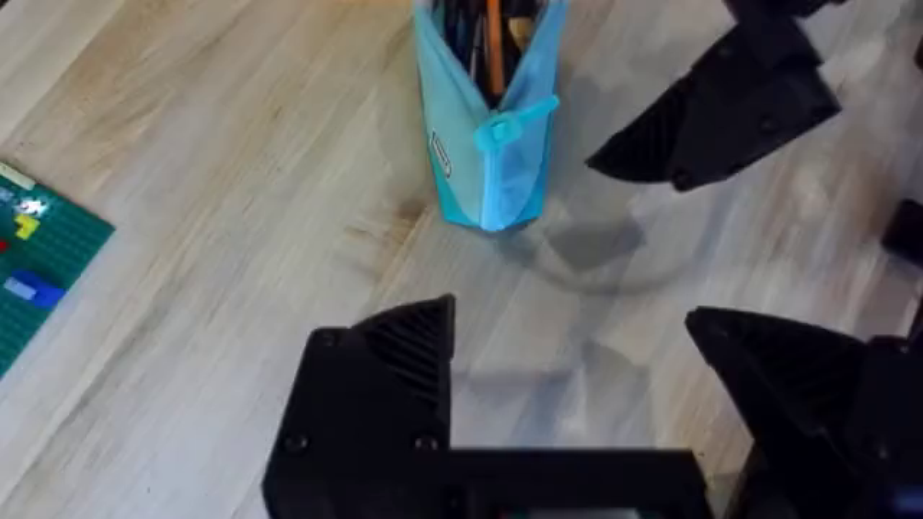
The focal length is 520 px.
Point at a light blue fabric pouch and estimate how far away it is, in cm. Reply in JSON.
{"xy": [485, 143], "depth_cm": 32.0}
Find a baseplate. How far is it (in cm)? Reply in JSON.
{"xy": [62, 245], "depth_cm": 39.5}
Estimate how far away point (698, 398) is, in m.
0.375
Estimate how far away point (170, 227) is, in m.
0.404
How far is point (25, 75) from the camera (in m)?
0.434
